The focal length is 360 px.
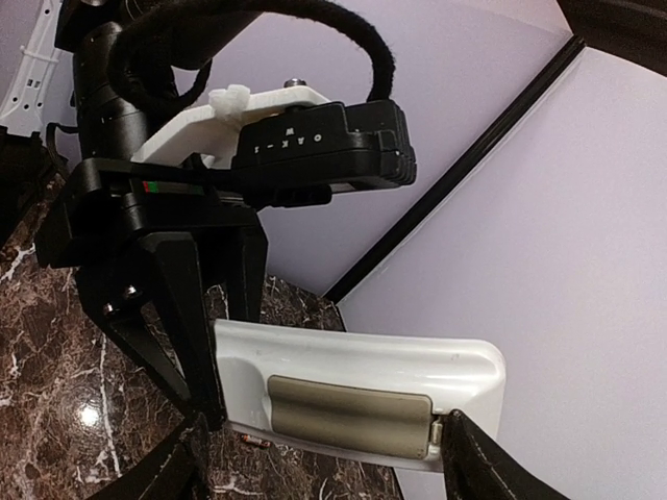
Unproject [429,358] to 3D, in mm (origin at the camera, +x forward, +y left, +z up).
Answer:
(100, -32, -32)

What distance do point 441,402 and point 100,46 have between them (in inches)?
8.32

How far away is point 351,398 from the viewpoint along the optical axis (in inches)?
4.03

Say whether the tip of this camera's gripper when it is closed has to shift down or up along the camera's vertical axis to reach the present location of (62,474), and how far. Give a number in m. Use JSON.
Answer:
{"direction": "down", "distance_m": 0.172}

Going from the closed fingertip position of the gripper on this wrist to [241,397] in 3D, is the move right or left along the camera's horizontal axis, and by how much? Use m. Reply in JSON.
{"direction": "left", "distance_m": 0.031}

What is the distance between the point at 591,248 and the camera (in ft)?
1.663

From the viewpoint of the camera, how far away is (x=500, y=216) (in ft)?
2.247

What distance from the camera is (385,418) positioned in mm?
99

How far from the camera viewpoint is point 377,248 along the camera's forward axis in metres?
0.899

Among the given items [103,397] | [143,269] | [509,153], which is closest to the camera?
[143,269]

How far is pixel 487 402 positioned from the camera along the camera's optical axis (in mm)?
90

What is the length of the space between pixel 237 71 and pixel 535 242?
629 mm

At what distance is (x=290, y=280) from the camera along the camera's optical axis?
899mm

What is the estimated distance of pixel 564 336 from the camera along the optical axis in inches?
19.32

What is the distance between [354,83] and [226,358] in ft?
2.035

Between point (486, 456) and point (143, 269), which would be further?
point (143, 269)

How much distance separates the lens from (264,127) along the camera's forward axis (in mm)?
101

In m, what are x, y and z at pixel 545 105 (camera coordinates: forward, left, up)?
(0.681, -0.522, 0.342)

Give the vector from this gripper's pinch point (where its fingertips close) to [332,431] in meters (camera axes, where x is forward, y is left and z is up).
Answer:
(0.013, -0.003, -0.007)

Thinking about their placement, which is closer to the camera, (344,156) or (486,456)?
(486,456)

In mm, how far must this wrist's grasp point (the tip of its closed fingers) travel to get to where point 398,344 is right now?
35

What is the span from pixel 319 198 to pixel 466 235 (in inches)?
26.91

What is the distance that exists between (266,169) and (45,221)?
9.5 cm

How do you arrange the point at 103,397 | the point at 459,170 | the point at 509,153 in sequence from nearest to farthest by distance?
the point at 103,397 → the point at 509,153 → the point at 459,170

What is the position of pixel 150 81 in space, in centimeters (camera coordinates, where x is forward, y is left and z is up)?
(14.0, 8.1, 7.9)

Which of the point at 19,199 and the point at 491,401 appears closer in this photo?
the point at 491,401
